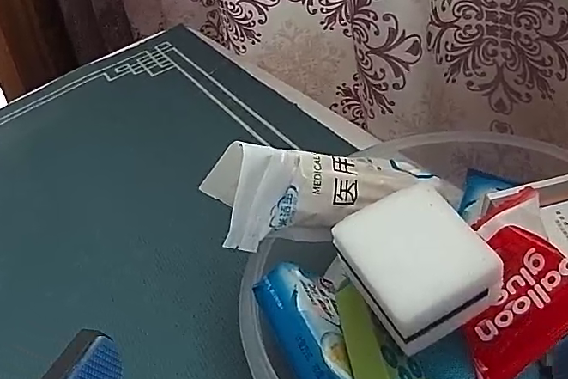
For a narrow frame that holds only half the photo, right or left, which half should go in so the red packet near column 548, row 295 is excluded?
Left

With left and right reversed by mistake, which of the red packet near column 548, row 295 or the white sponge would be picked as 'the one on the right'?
The white sponge

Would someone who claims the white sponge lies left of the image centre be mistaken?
Yes

